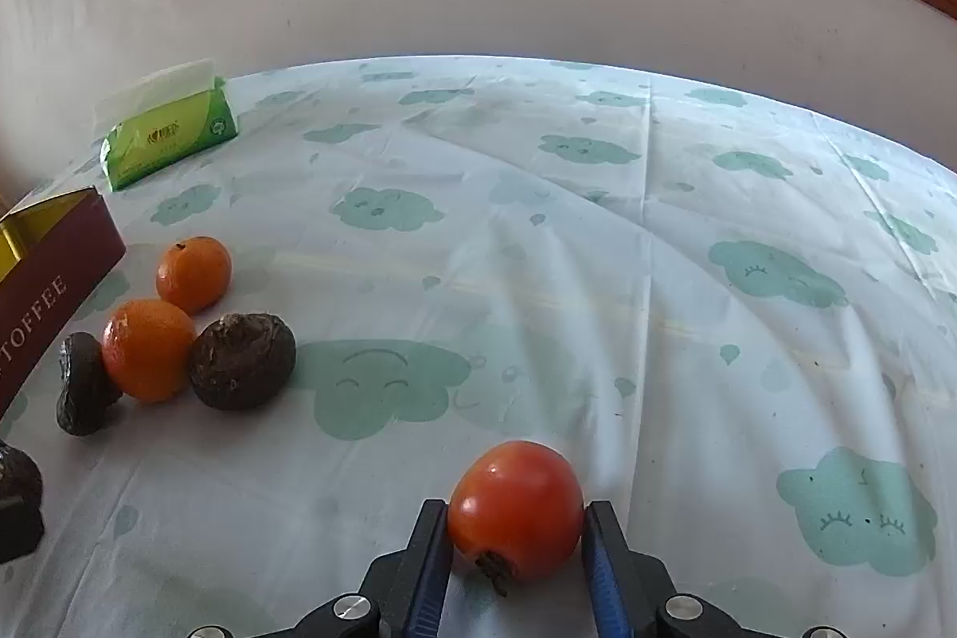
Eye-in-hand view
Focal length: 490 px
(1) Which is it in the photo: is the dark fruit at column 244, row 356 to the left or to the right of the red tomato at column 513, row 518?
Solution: left
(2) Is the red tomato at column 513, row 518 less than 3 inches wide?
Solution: yes
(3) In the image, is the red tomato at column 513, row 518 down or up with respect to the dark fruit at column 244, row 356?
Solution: down
